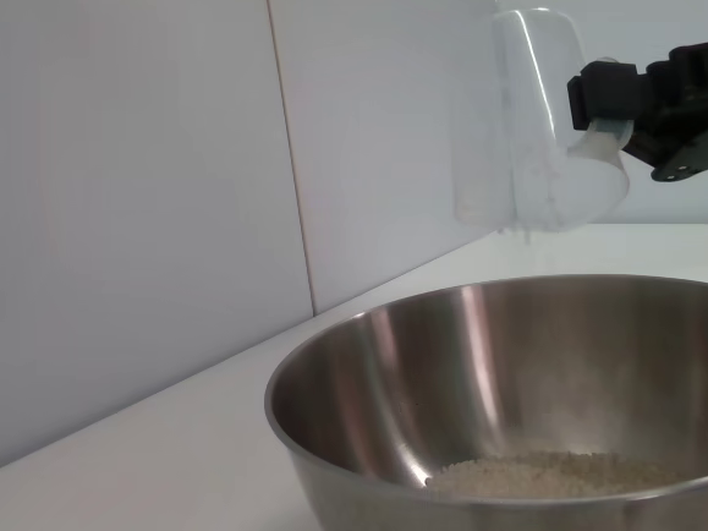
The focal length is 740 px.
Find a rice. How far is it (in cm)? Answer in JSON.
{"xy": [549, 476], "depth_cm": 36.5}
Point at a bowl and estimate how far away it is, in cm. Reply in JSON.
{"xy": [489, 359], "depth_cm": 39.5}
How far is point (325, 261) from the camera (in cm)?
70.6
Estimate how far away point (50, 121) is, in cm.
49.8
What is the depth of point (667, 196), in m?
0.85
